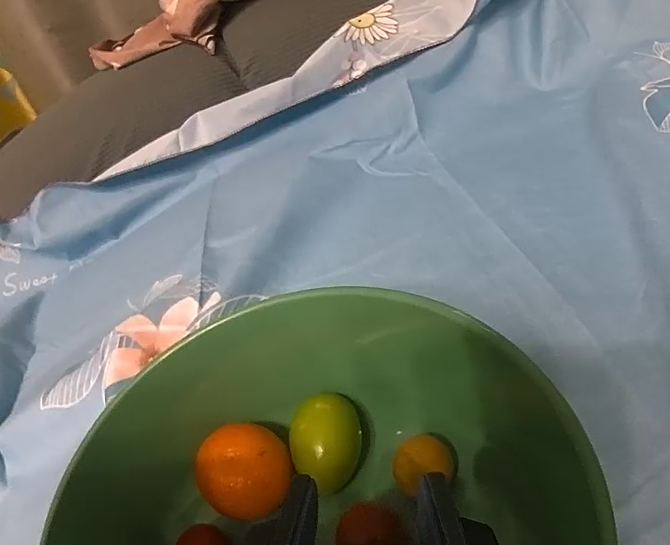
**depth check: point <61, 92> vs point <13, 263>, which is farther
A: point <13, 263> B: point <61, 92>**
B

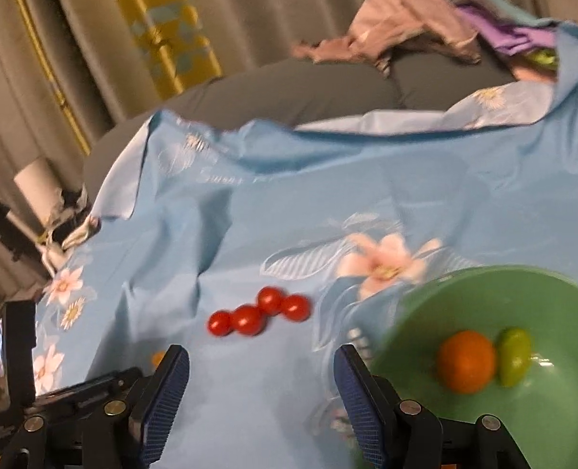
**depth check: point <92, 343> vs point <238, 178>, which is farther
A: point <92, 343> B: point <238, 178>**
B

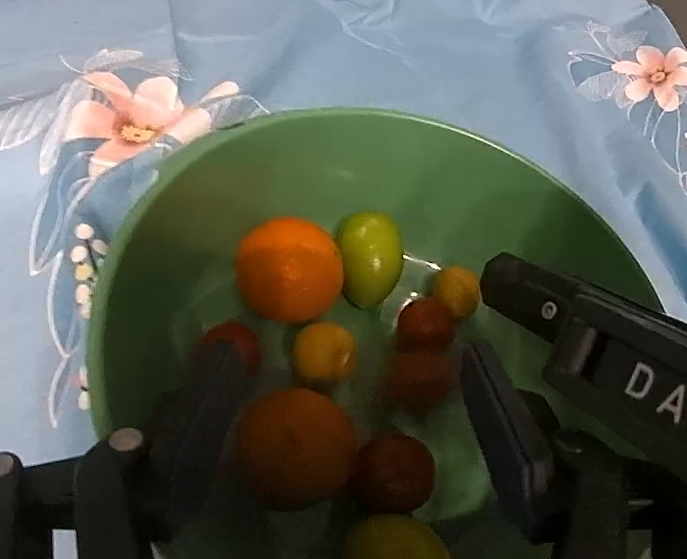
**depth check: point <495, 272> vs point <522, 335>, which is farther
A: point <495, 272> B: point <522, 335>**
B

